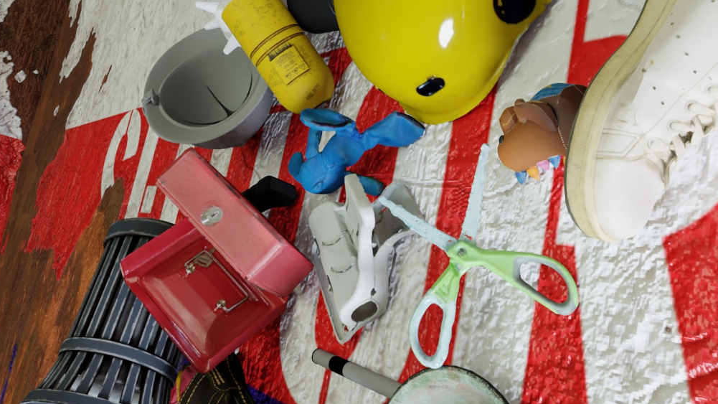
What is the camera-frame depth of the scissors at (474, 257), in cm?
48.5
